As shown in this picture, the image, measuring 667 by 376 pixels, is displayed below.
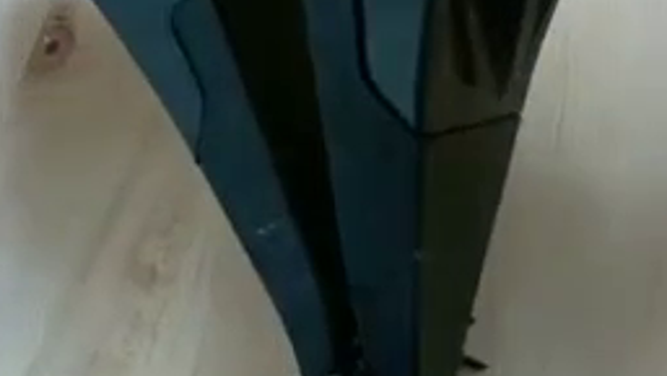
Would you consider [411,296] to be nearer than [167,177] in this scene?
Yes

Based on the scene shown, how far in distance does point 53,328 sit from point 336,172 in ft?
0.200

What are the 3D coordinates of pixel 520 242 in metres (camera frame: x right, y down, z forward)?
(0.027, 0.008, 0.120)

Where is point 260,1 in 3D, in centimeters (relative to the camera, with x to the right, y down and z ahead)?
(-0.8, -2.0, 9.4)

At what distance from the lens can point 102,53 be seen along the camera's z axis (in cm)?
15.2

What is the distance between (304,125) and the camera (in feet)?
0.315

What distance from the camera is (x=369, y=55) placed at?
0.265ft

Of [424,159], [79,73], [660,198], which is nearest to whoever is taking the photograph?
[424,159]

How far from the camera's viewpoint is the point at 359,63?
0.268 feet

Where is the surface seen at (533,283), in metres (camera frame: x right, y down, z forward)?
(0.028, 0.013, 0.116)

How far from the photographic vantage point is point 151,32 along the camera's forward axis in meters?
0.093

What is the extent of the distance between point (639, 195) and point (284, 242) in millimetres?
57

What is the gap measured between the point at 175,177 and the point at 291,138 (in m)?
0.047

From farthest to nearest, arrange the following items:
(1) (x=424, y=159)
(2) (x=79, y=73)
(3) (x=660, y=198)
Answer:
(2) (x=79, y=73) > (3) (x=660, y=198) > (1) (x=424, y=159)

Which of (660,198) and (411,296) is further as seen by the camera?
(660,198)

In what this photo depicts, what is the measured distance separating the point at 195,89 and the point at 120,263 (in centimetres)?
4.7

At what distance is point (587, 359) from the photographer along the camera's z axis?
10.9 centimetres

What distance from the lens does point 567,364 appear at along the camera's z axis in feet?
0.359

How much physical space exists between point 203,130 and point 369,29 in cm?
2.4

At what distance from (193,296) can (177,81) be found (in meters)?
0.042

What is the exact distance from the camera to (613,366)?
0.108 metres

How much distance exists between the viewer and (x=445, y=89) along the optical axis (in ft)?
0.267

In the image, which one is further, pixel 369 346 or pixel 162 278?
pixel 162 278
